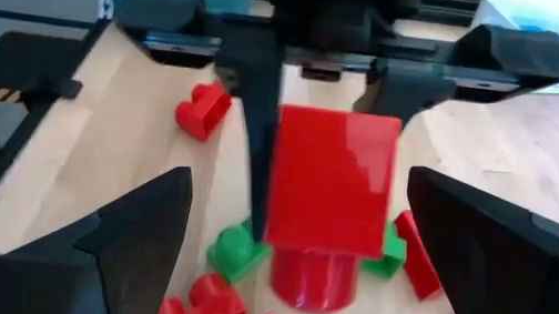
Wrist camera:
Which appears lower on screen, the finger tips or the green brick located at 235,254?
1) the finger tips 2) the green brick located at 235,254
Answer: 2)
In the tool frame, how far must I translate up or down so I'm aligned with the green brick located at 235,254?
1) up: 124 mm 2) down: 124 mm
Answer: 2)
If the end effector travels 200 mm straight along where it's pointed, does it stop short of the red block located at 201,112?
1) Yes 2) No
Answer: 1)
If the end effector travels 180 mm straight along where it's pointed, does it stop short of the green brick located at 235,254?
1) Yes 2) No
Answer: 2)
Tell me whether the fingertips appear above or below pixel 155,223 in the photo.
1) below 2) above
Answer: 2)
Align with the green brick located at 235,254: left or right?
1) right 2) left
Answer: 2)
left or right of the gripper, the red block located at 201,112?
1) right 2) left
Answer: 2)
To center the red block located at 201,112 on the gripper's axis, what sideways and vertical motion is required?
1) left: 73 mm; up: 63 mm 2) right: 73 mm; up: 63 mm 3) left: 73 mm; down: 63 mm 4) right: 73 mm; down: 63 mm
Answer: 3)
